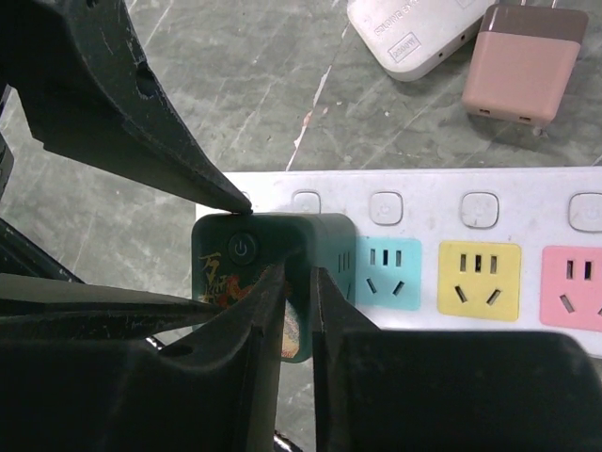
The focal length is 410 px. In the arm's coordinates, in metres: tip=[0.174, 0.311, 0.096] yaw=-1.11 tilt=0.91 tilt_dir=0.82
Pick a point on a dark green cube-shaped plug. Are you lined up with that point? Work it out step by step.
Dark green cube-shaped plug: pixel (239, 242)
Where the gripper would land if lowered vertically: (342, 261)
Error right in the picture ≈ -0.026 m
Error up in the picture ≈ 0.012 m
Picture right, in the arm's axes = (cos(yaw), sin(yaw)) = (cos(-1.11), sin(-1.11)) = (0.445, -0.896)
Picture up, in the arm's axes = (-sin(yaw), cos(yaw)) = (0.896, 0.445)
Move = error right × picture right + error up × picture up = -0.026 × (0.445, -0.896) + 0.012 × (0.896, 0.445) = (-0.001, 0.029) m
Target = tip + move = (0.174, 0.311) + (-0.001, 0.029) = (0.173, 0.340) m
Length of the move = √((-0.001)² + 0.029²) = 0.029 m
Lined up (within 0.02 m)? 0.029 ≥ 0.02, so no
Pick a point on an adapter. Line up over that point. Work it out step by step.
Adapter: pixel (530, 38)
Where the gripper would land if lowered vertically: (342, 261)
Error right in the picture ≈ 0.076 m
Error up in the picture ≈ 0.097 m
Picture right, in the arm's axes = (cos(yaw), sin(yaw)) = (cos(-1.11), sin(-1.11)) = (0.445, -0.896)
Picture up, in the arm's axes = (-sin(yaw), cos(yaw)) = (0.896, 0.445)
Move = error right × picture right + error up × picture up = 0.076 × (0.445, -0.896) + 0.097 × (0.896, 0.445) = (0.121, -0.025) m
Target = tip + move = (0.174, 0.311) + (0.121, -0.025) = (0.295, 0.286) m
Length of the move = √(0.121² + (-0.025)²) = 0.124 m
Lined up before moving (within 0.02 m)? 0.124 ≥ 0.02, so no
